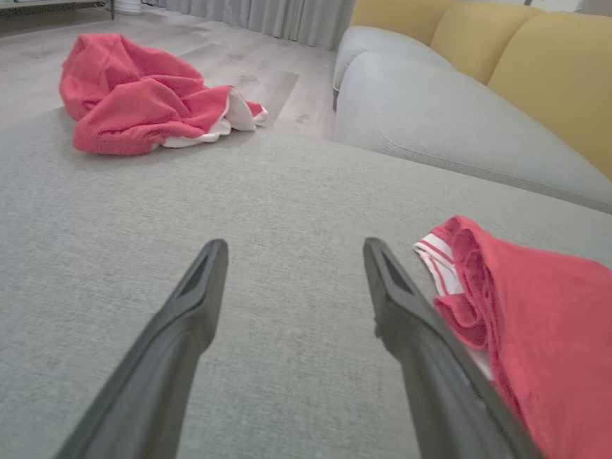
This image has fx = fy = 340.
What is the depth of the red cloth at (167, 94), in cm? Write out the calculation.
True size ≈ 16.3 cm
Opposite edges: (61, 94), (238, 94)
Size in the image = 238 - 61 = 177 px
Distance from the camera = focal length · true size / size in the image = 340 · 16.3 / 177 = 31.3 cm
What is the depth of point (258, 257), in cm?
23.9
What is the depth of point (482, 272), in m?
0.22
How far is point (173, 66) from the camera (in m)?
0.35
